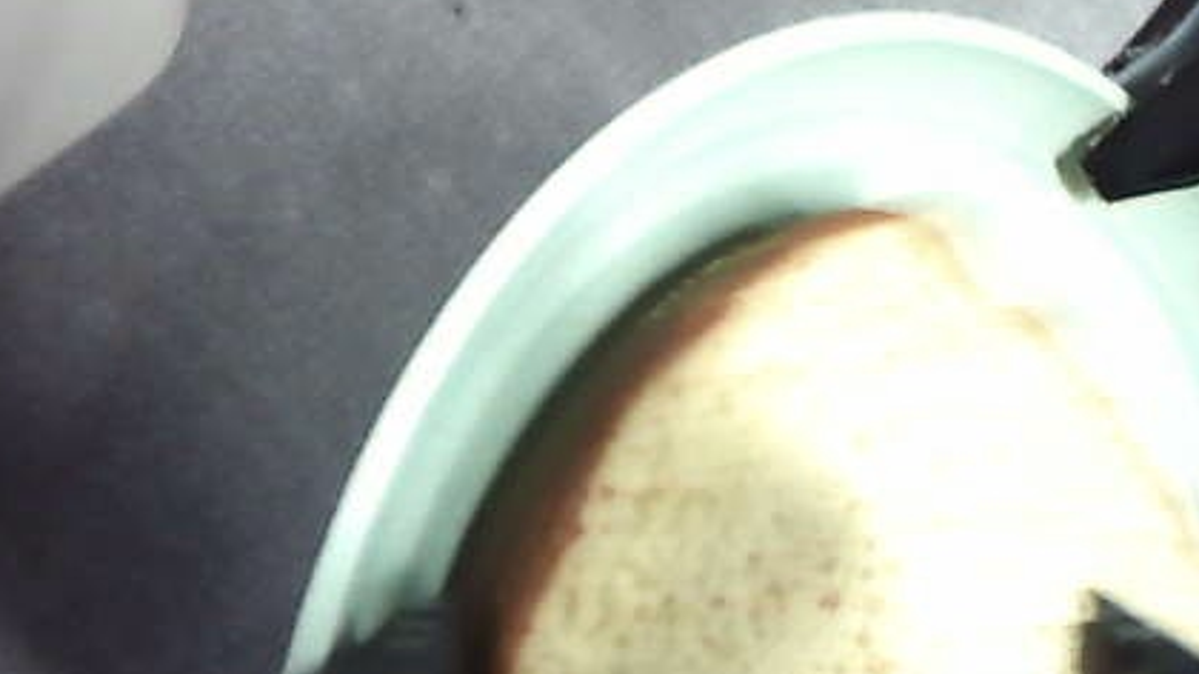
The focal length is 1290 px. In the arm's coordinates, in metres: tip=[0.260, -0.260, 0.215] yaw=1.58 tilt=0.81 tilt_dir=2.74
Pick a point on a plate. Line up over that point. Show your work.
Plate: at (695, 144)
Going straight down, the gripper lands at: (754, 643)
Gap right in the image ≈ -0.012 m
Gap up in the image ≈ 0.052 m
Image right, in the arm's axes = (cos(yaw), sin(yaw)) = (cos(1.58), sin(1.58)) = (-0.009, 1.000)
Image up, in the arm's axes = (-sin(yaw), cos(yaw)) = (-1.000, -0.009)
Move = gap right × image right + gap up × image up = -0.012 × (-0.009, 1.000) + 0.052 × (-1.000, -0.009) = (-0.052, -0.012) m
Target = tip + move = (0.260, -0.260) + (-0.052, -0.012) = (0.208, -0.272) m
Distance to move = √((-0.052)² + (-0.012)²) = 0.053 m
Lined up to begin with (within 0.02 m)? 0.053 ≥ 0.02, so no
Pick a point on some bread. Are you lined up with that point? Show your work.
Bread: at (837, 632)
Going straight down, the gripper lands at: (754, 643)
Gap right in the image ≈ 0.010 m
Gap up in the image ≈ 0.002 m
Image right, in the arm's axes = (cos(yaw), sin(yaw)) = (cos(1.58), sin(1.58)) = (-0.009, 1.000)
Image up, in the arm's axes = (-sin(yaw), cos(yaw)) = (-1.000, -0.009)
Move = gap right × image right + gap up × image up = 0.010 × (-0.009, 1.000) + 0.002 × (-1.000, -0.009) = (-0.002, 0.010) m
Target = tip + move = (0.260, -0.260) + (-0.002, 0.010) = (0.258, -0.250) m
Distance to move = √((-0.002)² + 0.010²) = 0.010 m
Lined up (within 0.02 m)? 0.010 < 0.02, so yes
